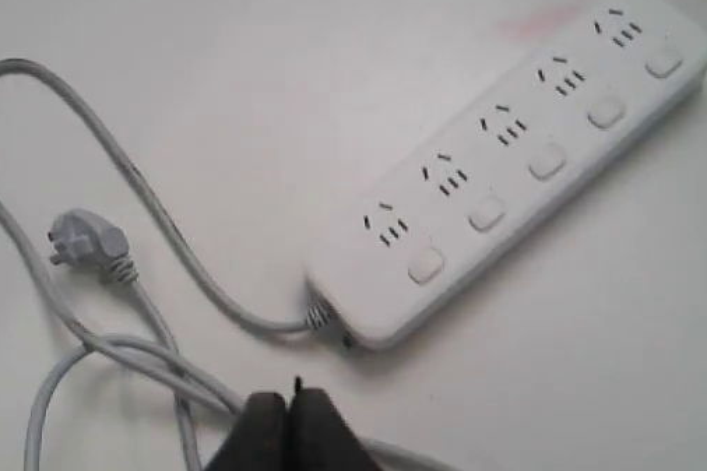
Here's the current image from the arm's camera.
Q: How long do you think the strip at x=509, y=162 is, in centimetres? Don't use digits.
A: Twenty-five centimetres.
Q: Check whether the width of the strip at x=509, y=162 is under 10 centimetres. Return a boolean.
A: True
Q: the depth at the strip at x=509, y=162, in centimetres? Don't use digits.
A: Thirty-seven centimetres.
